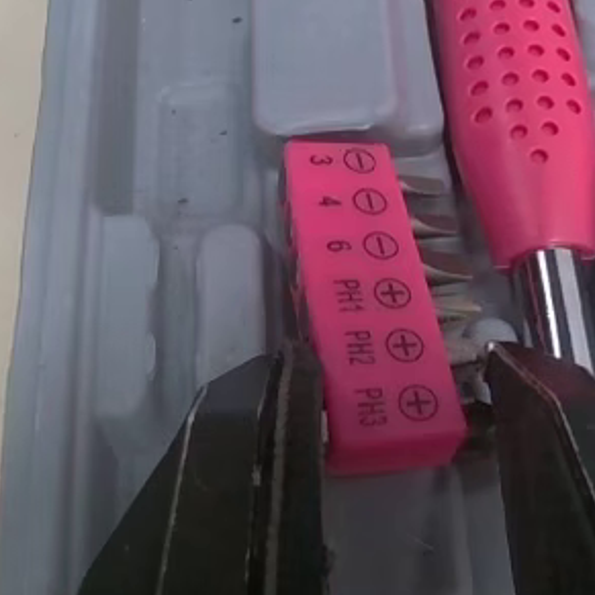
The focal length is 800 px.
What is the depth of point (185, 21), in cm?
14.4
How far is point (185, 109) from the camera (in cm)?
13.9
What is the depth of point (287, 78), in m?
0.120
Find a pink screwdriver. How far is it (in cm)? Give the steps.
Location: (516, 88)
Opposite edges: (445, 88), (584, 65)
Size in the image = √((584 − 445)² + (88 − 65)²) = 141 px
Physical size ≈ 2.1 cm
Distance from the camera = focal length × physical size / size in the image = 800 × 2.1 / 141 = 11.9 cm
